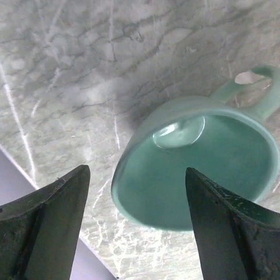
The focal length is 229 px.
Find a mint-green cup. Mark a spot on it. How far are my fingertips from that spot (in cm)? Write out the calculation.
Where the fingertips would meet: pixel (140, 170), depth ≈ 14.9 cm
Mint-green cup: pixel (203, 154), depth ≈ 16.9 cm
Ahead = object depth - fingertip depth = 16.9 - 14.9 = 2.0 cm
Right of the fingertips ≈ 4.7 cm
Down from the fingertips ≈ -0.9 cm
Distance = √(ahead² + right² + down²) = √(2.0² + 4.7² + (-0.9)²) = 5.2 cm
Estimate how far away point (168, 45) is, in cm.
14.0
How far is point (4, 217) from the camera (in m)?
0.069
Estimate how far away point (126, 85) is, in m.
0.156
